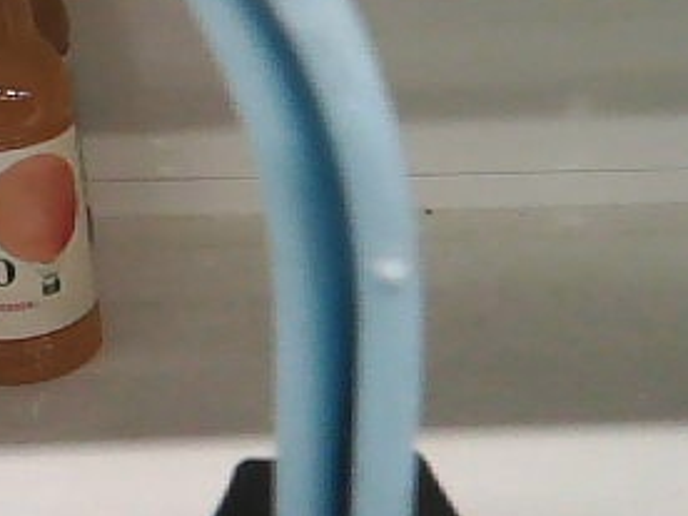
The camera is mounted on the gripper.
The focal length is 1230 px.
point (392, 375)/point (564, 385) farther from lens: point (564, 385)
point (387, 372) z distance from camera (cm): 9
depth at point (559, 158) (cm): 66
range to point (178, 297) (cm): 58
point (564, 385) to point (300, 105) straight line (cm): 45
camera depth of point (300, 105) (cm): 8
